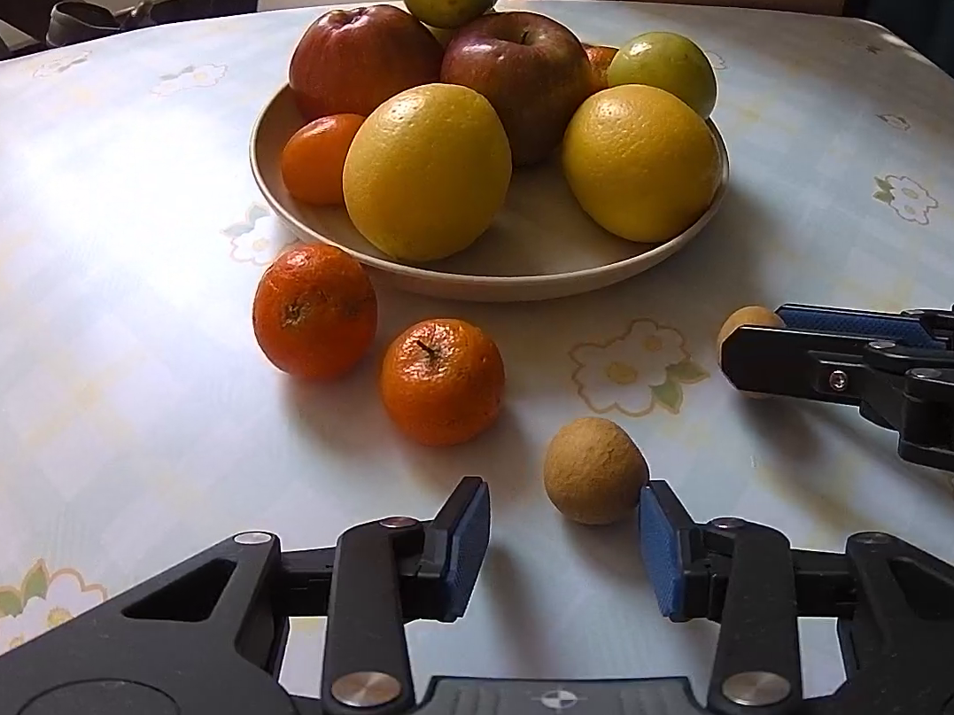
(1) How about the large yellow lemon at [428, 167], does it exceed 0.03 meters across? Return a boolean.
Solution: True
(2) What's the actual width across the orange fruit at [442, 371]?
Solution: The real-world width of the orange fruit at [442, 371] is close to 0.034 meters.
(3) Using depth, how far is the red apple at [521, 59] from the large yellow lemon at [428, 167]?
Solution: The real-world distance between the red apple at [521, 59] and the large yellow lemon at [428, 167] is approximately 0.068 meters.
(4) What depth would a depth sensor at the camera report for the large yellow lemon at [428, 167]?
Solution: In this image, the depth of the large yellow lemon at [428, 167] is roughly 0.194 meters.
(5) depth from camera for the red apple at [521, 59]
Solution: The depth at the red apple at [521, 59] is 0.231 meters.
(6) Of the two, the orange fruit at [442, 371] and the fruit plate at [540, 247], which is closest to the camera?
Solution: Weighing the orange fruit at [442, 371] against the fruit plate at [540, 247] for camera distance, the nearer is the orange fruit.
